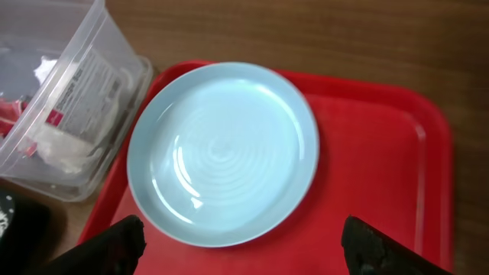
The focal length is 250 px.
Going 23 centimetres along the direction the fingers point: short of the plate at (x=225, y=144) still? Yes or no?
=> No
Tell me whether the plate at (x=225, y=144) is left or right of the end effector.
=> left
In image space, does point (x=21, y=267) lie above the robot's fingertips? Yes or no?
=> No
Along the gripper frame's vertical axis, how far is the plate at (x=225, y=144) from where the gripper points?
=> Down by 4.2 centimetres
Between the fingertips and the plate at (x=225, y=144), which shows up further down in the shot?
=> The fingertips
